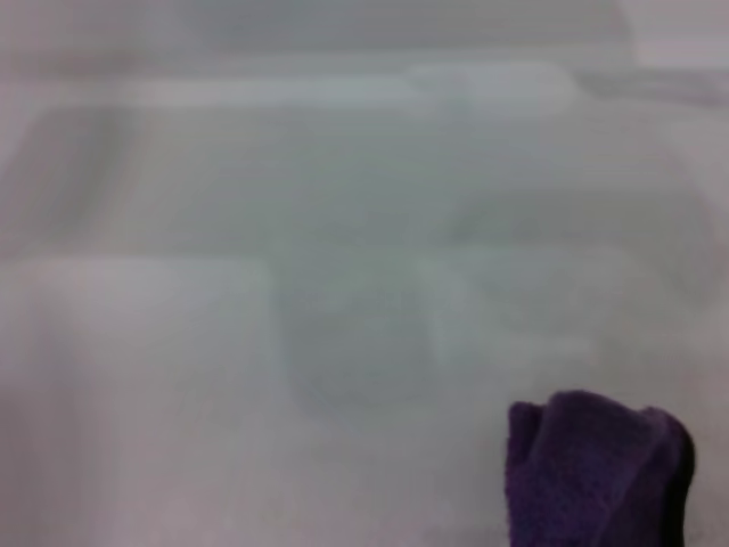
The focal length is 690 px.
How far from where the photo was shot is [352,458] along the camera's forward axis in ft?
0.723

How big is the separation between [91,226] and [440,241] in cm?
13.0

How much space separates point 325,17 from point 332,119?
2.01 inches

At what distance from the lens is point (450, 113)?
0.281m

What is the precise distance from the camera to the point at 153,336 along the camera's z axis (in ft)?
0.784

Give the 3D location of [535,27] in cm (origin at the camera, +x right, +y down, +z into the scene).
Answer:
(6.9, -10.5, 29.4)

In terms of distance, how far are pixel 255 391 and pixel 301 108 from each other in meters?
0.121

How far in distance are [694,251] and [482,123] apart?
93 mm

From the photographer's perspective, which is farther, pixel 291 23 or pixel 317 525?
pixel 291 23

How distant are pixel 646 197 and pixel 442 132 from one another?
8.2 centimetres

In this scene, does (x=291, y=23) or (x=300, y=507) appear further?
(x=291, y=23)

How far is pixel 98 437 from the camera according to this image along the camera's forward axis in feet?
0.728

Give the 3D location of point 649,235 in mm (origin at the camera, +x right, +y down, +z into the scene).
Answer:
(103, -15, 257)

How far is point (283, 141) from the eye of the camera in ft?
0.911

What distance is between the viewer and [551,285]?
249mm

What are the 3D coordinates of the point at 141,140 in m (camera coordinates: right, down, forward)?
(-0.092, -0.054, 0.278)

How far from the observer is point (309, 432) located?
22.4 centimetres

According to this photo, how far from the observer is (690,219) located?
0.851 feet

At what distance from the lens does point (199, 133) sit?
0.280 m

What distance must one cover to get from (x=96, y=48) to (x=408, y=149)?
14.2cm
